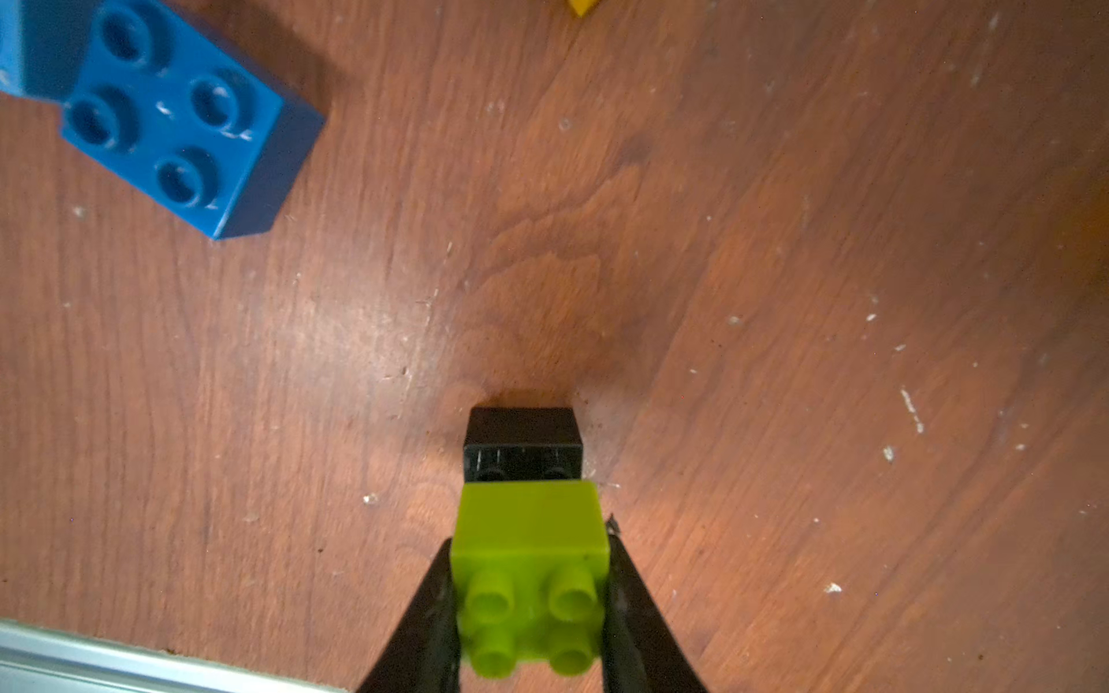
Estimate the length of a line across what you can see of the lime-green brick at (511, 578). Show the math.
Real size ≈ 3.0 cm
Edge pixels: (453, 580), (606, 577)
Size in pixels = √((606 − 453)² + (580 − 577)²) = 153 px
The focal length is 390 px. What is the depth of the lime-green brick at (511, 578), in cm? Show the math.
Distance from the camera = focal length × real size / size in pixels = 390 × 3.0 / 153 = 7.6 cm
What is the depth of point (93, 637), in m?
0.136
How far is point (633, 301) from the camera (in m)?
0.109
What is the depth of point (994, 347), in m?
0.121
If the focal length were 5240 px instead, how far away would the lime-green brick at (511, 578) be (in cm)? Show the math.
Distance from the camera = focal length × real size / size in pixels = 5240 × 3.0 / 153 = 102.7 cm
